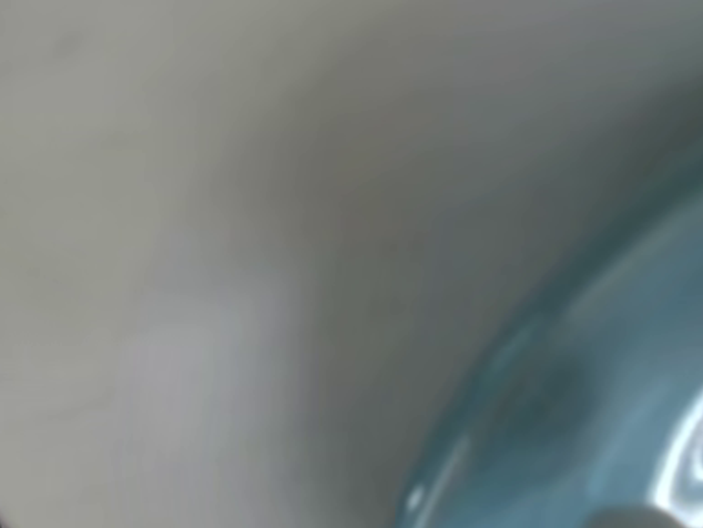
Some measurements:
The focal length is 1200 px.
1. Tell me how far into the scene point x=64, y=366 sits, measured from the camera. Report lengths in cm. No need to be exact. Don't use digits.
fourteen centimetres
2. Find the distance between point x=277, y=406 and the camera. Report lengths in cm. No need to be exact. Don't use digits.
fifteen centimetres
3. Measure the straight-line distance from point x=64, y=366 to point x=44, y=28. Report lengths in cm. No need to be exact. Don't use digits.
four centimetres
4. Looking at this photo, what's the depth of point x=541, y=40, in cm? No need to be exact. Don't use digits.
thirteen centimetres
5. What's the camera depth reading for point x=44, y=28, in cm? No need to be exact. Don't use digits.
thirteen centimetres
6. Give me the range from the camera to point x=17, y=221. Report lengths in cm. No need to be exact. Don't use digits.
fourteen centimetres
